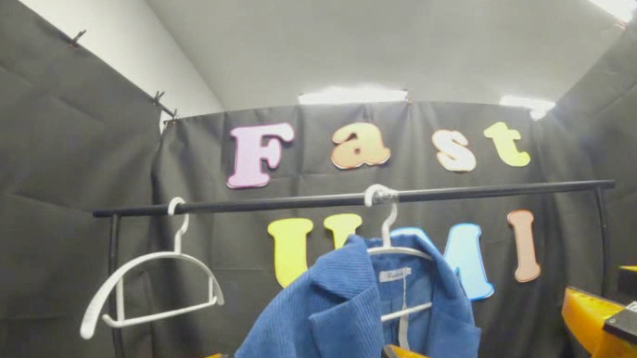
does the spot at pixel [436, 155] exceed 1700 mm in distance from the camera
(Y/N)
N

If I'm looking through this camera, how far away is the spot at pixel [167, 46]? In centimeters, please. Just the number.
198.4

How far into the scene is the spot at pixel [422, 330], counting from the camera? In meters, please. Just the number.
0.375

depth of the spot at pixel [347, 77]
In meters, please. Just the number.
2.675

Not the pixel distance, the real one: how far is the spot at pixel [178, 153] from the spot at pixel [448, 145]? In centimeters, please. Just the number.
117.3

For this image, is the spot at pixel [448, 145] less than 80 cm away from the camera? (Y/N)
N

